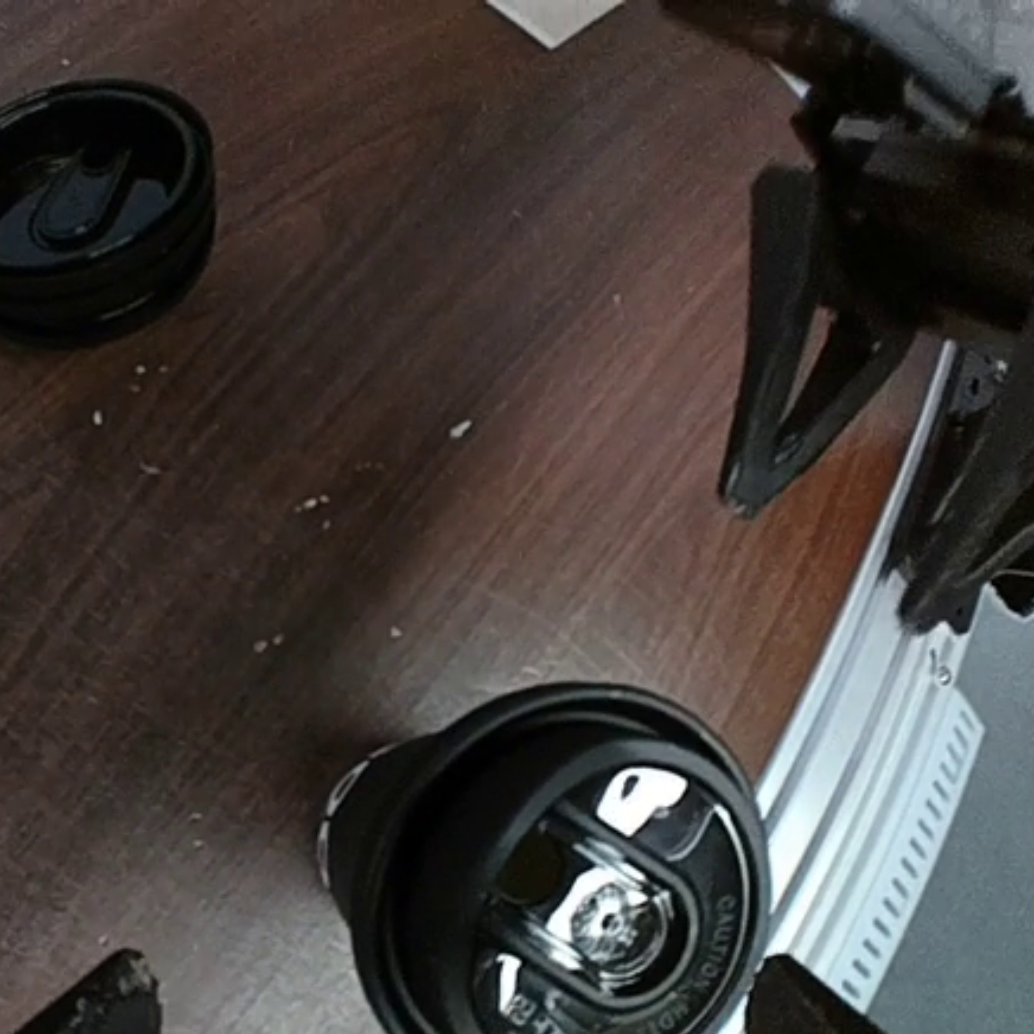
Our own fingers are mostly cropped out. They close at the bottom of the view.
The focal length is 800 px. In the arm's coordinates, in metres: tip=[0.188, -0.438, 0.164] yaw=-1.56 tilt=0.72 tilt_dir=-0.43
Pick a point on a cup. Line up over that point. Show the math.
Cup: at (544, 866)
Spot straight below the gripper: (372, 944)
Error right in the image ≈ 0.027 m
Error up in the image ≈ 0.014 m
Image right, in the arm's axes = (cos(yaw), sin(yaw)) = (cos(-1.56), sin(-1.56)) = (0.011, -1.000)
Image up, in the arm's axes = (-sin(yaw), cos(yaw)) = (1.000, 0.011)
Move = error right × image right + error up × image up = 0.027 × (0.011, -1.000) + 0.014 × (1.000, 0.011) = (0.014, -0.027) m
Goal = tip + move = (0.188, -0.438) + (0.014, -0.027) = (0.202, -0.465) m
Length of the move = √(0.014² + (-0.027)²) = 0.030 m
Lined up before the move (within 0.02 m)? 0.030 ≥ 0.02, so no
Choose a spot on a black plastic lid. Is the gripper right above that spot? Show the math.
Black plastic lid: at (74, 200)
Spot straight below the gripper: (372, 944)
Error right in the image ≈ -0.084 m
Error up in the image ≈ 0.197 m
Image right, in the arm's axes = (cos(yaw), sin(yaw)) = (cos(-1.56), sin(-1.56)) = (0.011, -1.000)
Image up, in the arm's axes = (-sin(yaw), cos(yaw)) = (1.000, 0.011)
Move = error right × image right + error up × image up = -0.084 × (0.011, -1.000) + 0.197 × (1.000, 0.011) = (0.196, 0.086) m
Goal = tip + move = (0.188, -0.438) + (0.196, 0.086) = (0.384, -0.352) m
Length of the move = √(0.196² + 0.086²) = 0.214 m
Lined up (within 0.02 m)? 0.214 ≥ 0.02, so no
